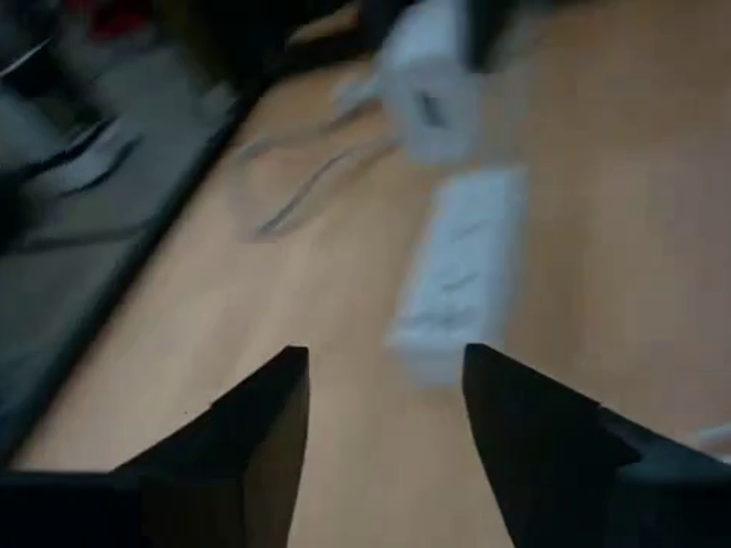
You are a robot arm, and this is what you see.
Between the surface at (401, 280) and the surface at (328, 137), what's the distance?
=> The distance from the surface at (401, 280) to the surface at (328, 137) is 23.0 centimeters.
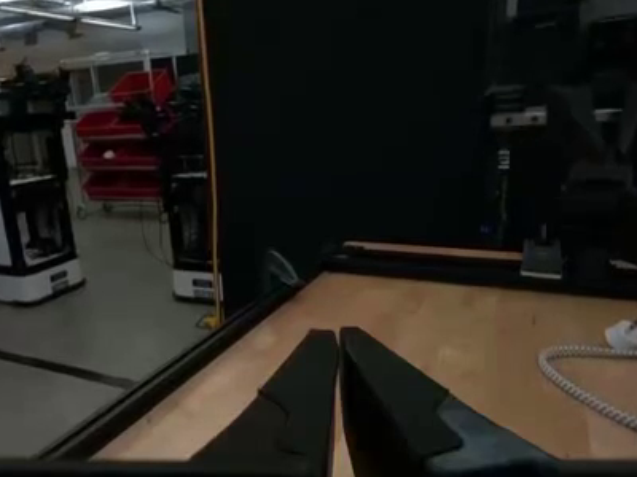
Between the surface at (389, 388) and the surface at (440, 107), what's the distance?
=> The distance from the surface at (389, 388) to the surface at (440, 107) is 123.8 centimeters.
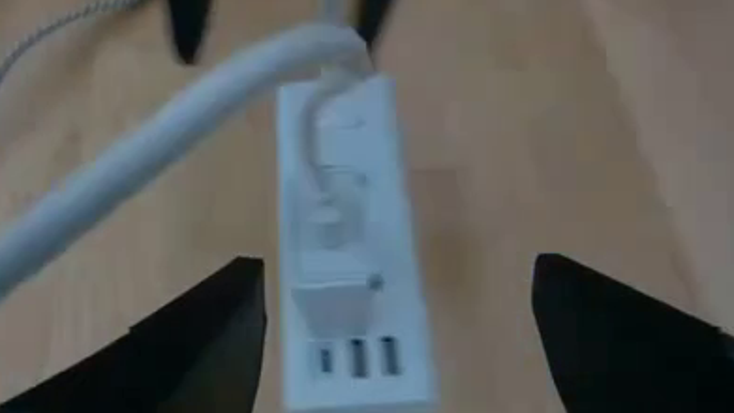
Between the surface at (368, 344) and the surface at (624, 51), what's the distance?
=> The distance from the surface at (368, 344) to the surface at (624, 51) is 21.3 centimeters.
